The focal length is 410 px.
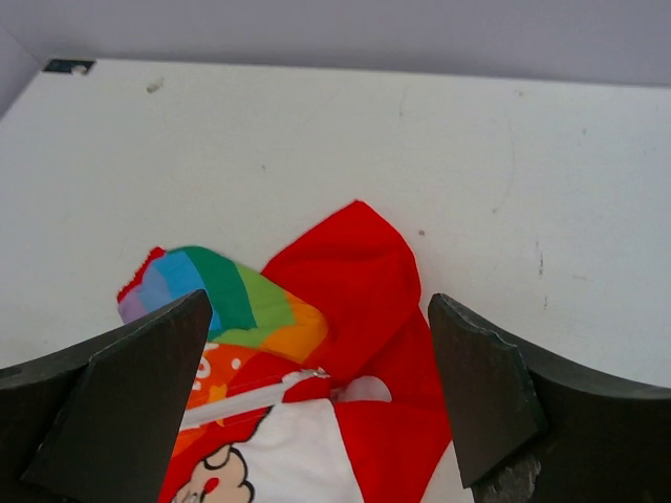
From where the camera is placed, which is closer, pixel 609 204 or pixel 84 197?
pixel 609 204

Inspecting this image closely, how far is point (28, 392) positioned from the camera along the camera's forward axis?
2.46 inches

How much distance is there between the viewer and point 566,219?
38.2cm

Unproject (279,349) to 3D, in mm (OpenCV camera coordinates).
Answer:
(-45, 73, 327)

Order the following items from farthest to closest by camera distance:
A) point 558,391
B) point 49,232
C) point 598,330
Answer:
1. point 49,232
2. point 598,330
3. point 558,391

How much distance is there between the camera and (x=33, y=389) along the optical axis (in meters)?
0.064

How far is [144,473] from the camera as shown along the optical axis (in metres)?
0.101

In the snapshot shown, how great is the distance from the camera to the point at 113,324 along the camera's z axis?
1.443 feet

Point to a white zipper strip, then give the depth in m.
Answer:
(246,398), 0.301 m

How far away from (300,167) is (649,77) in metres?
0.380

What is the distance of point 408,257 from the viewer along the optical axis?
0.366 metres

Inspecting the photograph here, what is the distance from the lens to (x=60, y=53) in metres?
0.707

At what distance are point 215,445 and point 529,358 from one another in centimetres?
26.7

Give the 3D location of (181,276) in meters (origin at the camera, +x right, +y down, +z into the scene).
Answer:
(-0.157, 0.019, 0.418)

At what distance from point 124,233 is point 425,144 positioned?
37.1cm

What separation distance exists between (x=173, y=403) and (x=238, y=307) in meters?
0.268

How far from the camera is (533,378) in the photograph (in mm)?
78

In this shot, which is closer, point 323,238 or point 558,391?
point 558,391
